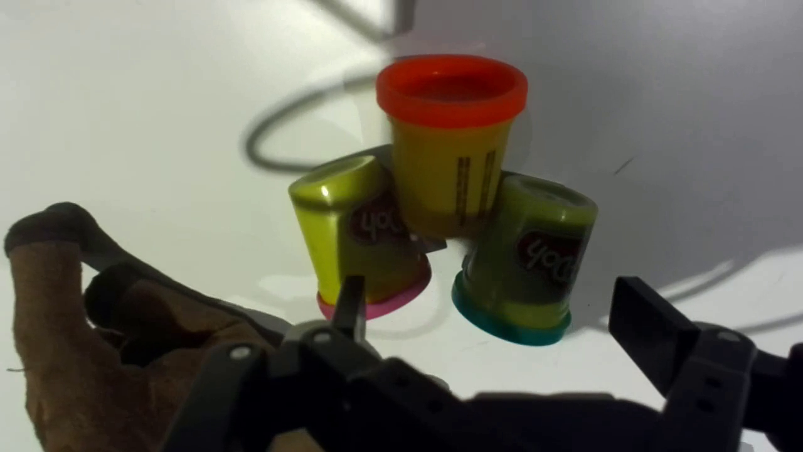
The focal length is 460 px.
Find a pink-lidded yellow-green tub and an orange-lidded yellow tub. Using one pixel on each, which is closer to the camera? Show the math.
Pink-lidded yellow-green tub: pixel (335, 232), depth ≈ 17.6 cm
Orange-lidded yellow tub: pixel (450, 169), depth ≈ 15.6 cm
Compare the depths: 15.6 < 17.6
Closer: orange-lidded yellow tub
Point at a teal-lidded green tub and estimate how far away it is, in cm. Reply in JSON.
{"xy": [534, 251], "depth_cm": 17.1}
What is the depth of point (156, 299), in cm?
23.2
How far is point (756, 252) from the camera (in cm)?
21.1
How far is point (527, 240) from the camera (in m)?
0.17
